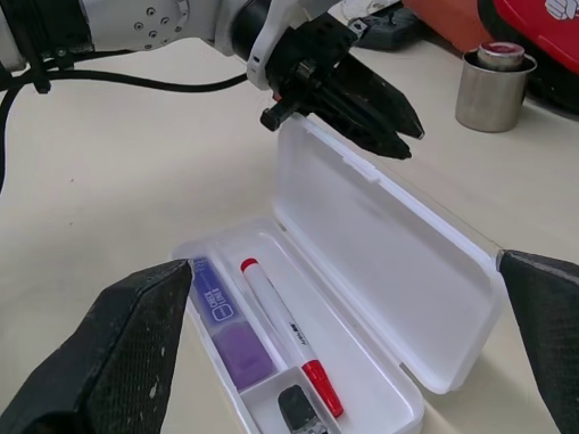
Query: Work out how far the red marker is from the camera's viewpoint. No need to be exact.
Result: ~0.33m
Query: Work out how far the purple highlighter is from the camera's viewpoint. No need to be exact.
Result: ~0.27m
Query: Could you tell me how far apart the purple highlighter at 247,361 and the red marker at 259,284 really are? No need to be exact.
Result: ~0.07m
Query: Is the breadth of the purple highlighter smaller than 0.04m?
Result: yes
